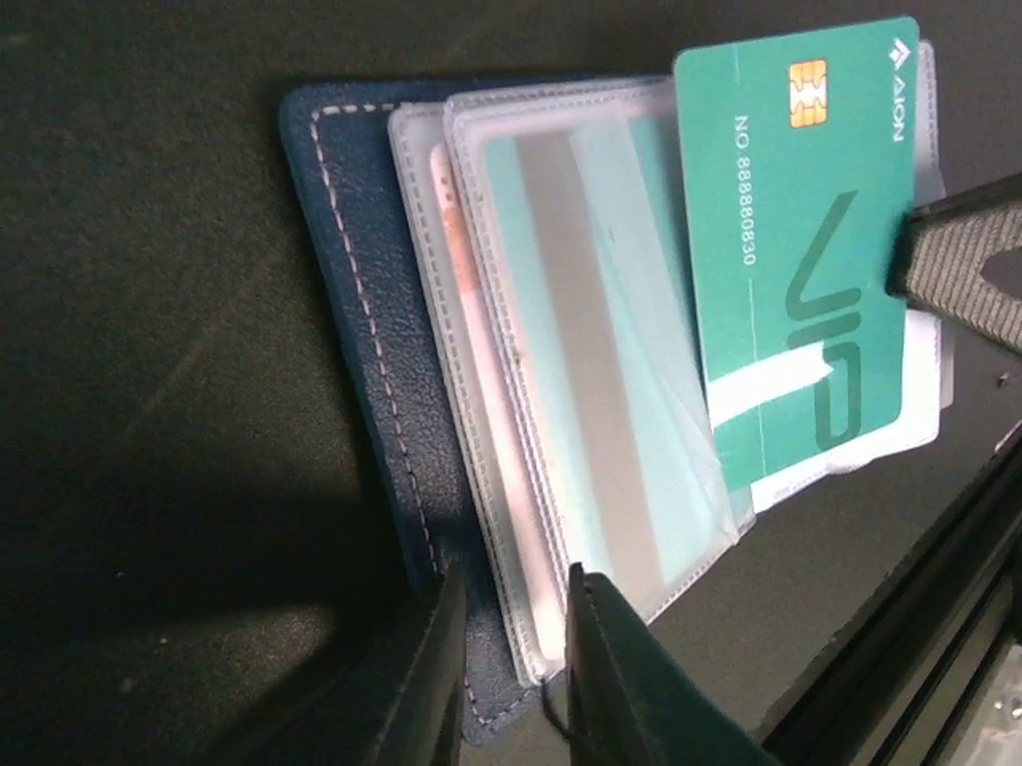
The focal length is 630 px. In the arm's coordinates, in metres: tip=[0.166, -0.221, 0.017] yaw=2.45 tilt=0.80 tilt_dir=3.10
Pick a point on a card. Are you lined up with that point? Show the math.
Card: at (796, 123)
Where the gripper would land if lowered straight down: (491, 594)
Error right in the picture ≈ 0.053 m
Error up in the picture ≈ 0.082 m
Picture right, in the arm's axes = (cos(yaw), sin(yaw)) = (cos(2.45), sin(2.45)) = (-0.770, 0.638)
Picture up, in the arm's axes = (-sin(yaw), cos(yaw)) = (-0.638, -0.770)
Move = error right × picture right + error up × picture up = 0.053 × (-0.770, 0.638) + 0.082 × (-0.638, -0.770) = (-0.093, -0.029) m
Goal = tip + move = (0.166, -0.221) + (-0.093, -0.029) = (0.073, -0.250) m
Length of the move = √((-0.093)² + (-0.029)²) = 0.097 m
Lined up (within 0.02 m)? 0.097 ≥ 0.02, so no
